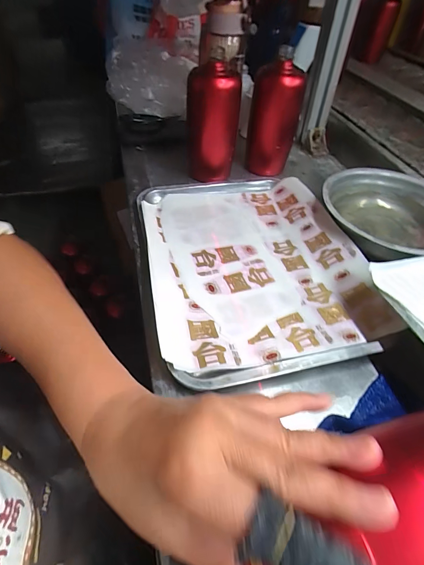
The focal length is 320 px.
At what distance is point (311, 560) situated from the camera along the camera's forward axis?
0.127 meters

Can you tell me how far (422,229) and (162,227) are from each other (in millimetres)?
398

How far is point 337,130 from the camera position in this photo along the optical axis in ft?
2.241

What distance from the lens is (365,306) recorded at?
0.367 metres

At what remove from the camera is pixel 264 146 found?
57.7 centimetres

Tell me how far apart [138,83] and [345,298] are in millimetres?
635

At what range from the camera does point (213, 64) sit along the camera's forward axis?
48.2 centimetres

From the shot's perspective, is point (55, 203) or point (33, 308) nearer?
point (33, 308)

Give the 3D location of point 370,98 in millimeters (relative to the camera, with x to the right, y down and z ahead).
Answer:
(409, -474, 815)

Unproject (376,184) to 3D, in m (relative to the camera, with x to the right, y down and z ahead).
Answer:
(0.266, -0.159, 0.512)

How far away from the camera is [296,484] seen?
149 mm

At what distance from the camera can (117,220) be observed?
144.8cm

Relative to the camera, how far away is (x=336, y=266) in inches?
16.35

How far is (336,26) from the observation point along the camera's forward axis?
1.834 feet

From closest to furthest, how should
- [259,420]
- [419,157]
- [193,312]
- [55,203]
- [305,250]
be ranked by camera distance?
[259,420] → [193,312] → [305,250] → [419,157] → [55,203]

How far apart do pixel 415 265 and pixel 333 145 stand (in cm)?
46.3

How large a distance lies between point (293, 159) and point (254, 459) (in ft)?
2.074

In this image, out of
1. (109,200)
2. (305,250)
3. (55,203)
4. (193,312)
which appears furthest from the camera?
(55,203)

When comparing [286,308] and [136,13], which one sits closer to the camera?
[286,308]

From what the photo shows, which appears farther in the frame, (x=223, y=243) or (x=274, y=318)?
(x=223, y=243)

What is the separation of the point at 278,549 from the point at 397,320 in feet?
0.928

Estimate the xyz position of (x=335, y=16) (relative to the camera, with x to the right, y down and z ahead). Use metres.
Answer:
(0.213, -0.460, 0.545)

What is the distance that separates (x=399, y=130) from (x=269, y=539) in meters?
0.923
